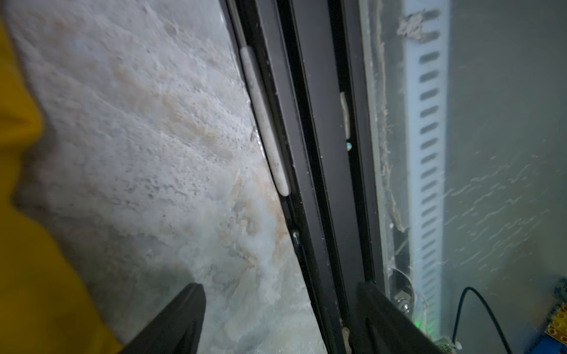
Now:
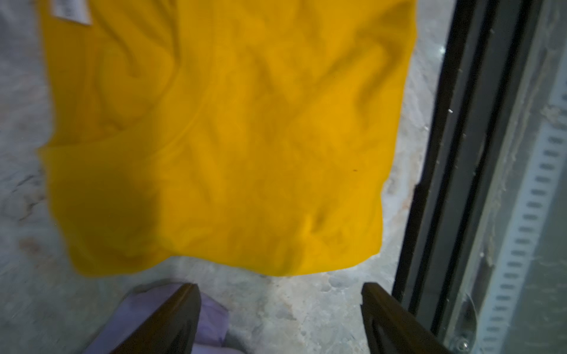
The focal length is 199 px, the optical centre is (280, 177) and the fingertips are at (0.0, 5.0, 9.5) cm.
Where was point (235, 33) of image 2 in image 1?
out of view
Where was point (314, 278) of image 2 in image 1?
out of view
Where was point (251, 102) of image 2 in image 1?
out of view
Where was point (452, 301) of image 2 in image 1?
[380, 281]
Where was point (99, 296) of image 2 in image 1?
out of view
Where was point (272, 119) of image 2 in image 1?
out of view
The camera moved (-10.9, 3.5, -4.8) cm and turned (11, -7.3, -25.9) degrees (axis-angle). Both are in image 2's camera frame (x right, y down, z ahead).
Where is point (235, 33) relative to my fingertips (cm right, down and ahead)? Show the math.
Match in image 1: out of view, so can't triangulate
Depth by eye ≈ 11.4 cm
Right of the camera ≈ -2.6 cm
Down from the camera ≈ -7.8 cm
Offset = (right, down, depth) - fingertips = (-2.6, -7.8, 11.4) - (0.0, 5.0, 9.5) = (-2.6, -12.8, 1.9) cm
Between the fingers? no
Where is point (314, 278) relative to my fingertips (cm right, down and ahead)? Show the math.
Match in image 1: out of view, so can't triangulate
Depth by eye ≈ 16.9 cm
Right of the camera ≈ 2.9 cm
Down from the camera ≈ 8.0 cm
Offset = (right, down, depth) - fingertips = (2.9, 8.0, 16.9) - (0.0, 5.0, 9.5) = (2.9, 3.0, 7.4) cm
Between the fingers? no
